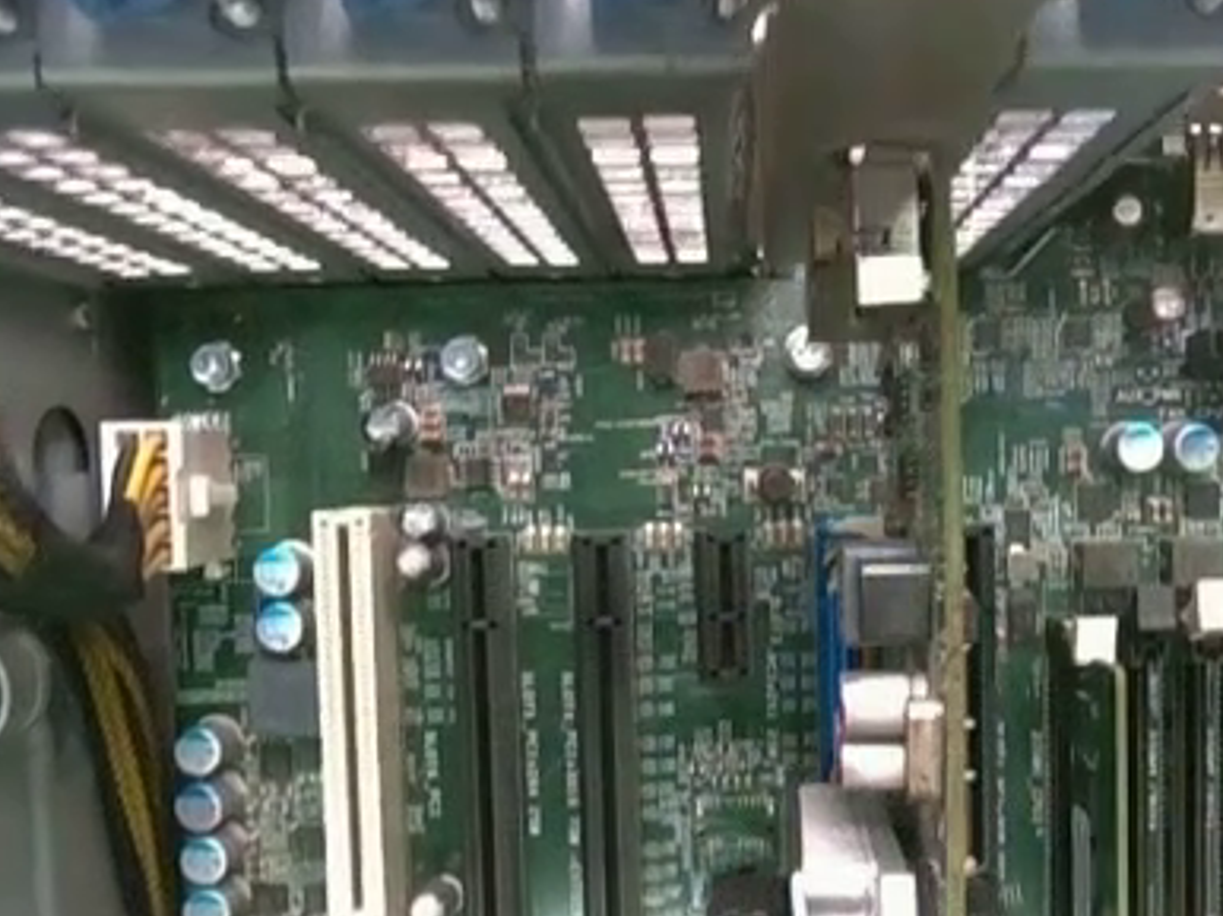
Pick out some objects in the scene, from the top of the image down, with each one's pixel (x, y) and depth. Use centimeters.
blue capacitor: [1196, 448]; 21.2 cm
white power connector: [198, 454]; 19.5 cm
black PCI slot: [980, 553]; 21.1 cm
blue capacitor: [283, 568]; 20.4 cm
black PCI slot: [723, 587]; 20.6 cm
blue capacitor: [280, 629]; 20.5 cm
blue capacitor: [207, 746]; 20.6 cm
blue capacitor: [201, 806]; 20.6 cm

